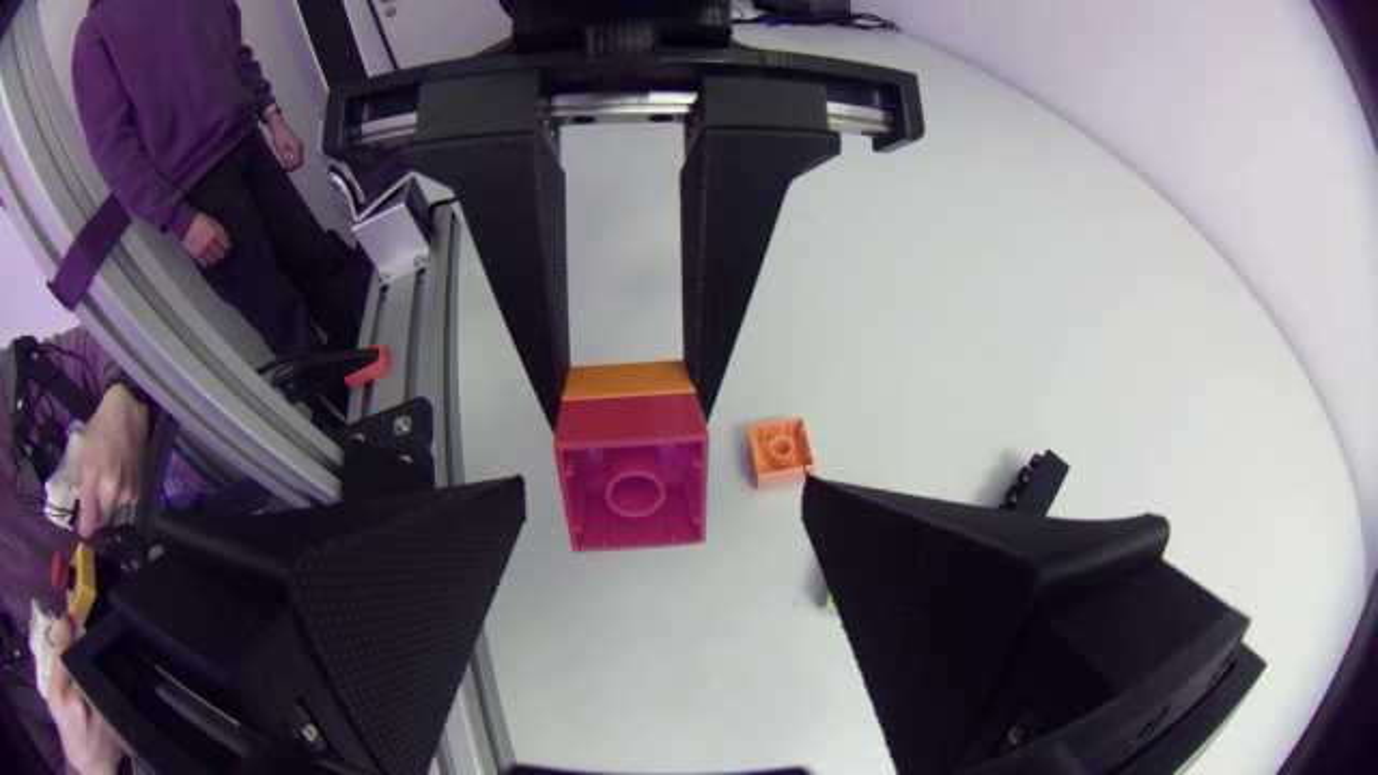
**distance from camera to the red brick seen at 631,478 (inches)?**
roughly 5.0 inches

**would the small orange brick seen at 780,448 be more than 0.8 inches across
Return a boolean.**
true

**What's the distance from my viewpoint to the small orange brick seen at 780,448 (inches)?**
roughly 10.3 inches

